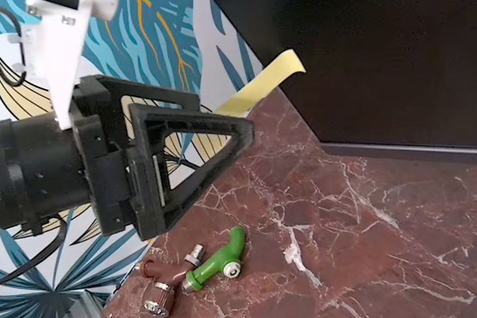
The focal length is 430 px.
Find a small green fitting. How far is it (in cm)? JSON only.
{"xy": [224, 262], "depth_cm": 56.9}
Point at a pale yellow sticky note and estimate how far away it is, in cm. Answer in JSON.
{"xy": [288, 64], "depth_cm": 27.5}
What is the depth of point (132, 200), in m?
0.239
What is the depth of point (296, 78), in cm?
28.9
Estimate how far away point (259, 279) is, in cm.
54.6
